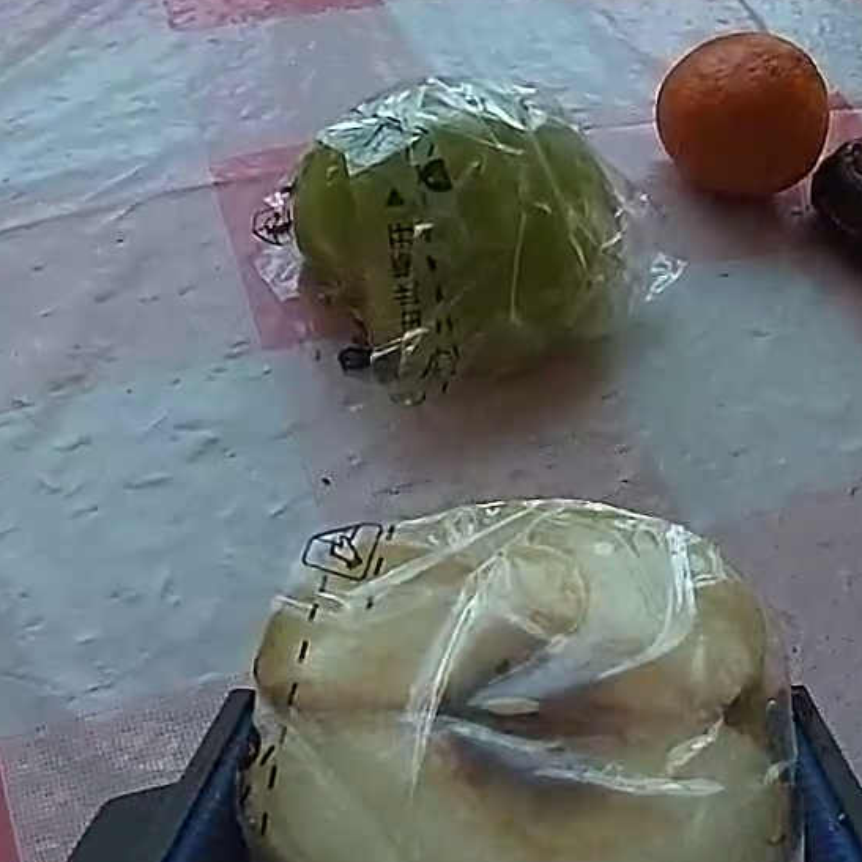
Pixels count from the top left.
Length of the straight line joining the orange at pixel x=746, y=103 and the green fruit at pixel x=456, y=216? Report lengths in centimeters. 7.9 centimeters
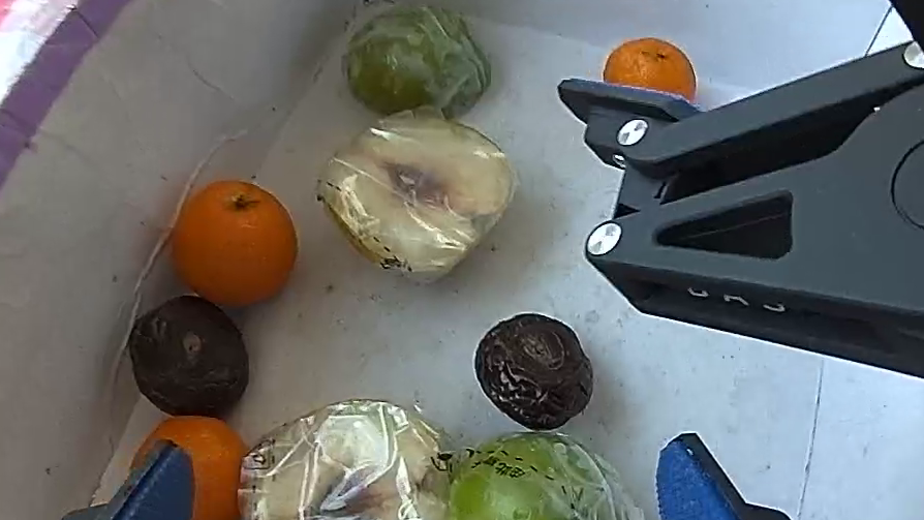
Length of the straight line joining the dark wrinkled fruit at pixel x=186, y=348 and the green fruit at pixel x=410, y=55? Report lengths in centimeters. 13.8 centimeters
